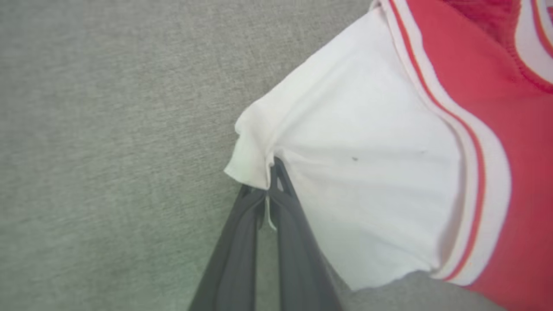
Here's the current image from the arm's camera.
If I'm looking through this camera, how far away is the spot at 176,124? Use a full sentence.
The range from the camera to the spot at 176,124 is 0.106 metres.
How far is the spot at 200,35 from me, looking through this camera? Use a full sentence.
From where the picture was taken, the spot at 200,35 is about 0.114 metres away.
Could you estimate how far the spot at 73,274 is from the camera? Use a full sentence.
The camera sees the spot at 73,274 at a depth of 0.094 metres.
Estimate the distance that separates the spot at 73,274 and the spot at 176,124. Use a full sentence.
Going straight from the spot at 73,274 to the spot at 176,124 covers 0.086 metres.
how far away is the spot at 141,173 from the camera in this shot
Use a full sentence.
In this image, the depth of the spot at 141,173 is roughly 0.101 metres.
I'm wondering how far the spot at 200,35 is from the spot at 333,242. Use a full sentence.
From the spot at 333,242 to the spot at 200,35 it is 0.131 metres.
